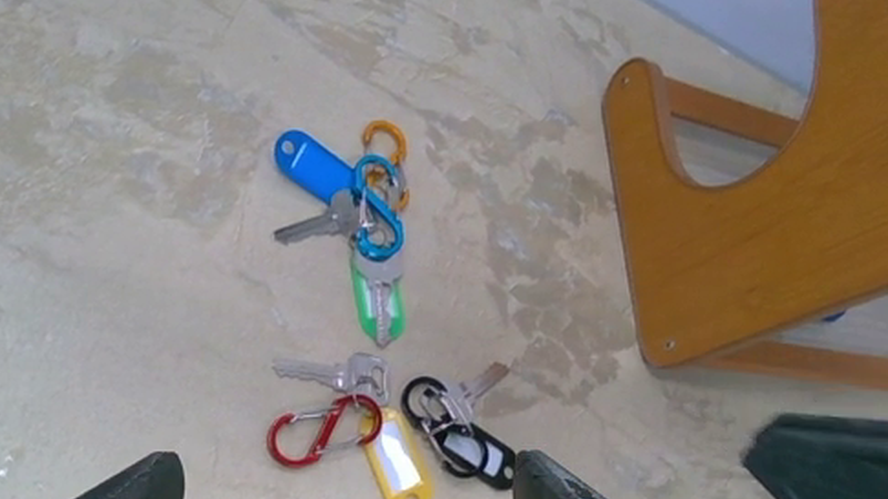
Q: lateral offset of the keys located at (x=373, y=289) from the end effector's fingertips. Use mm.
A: 4 right
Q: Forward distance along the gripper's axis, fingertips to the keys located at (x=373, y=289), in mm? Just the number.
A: 163
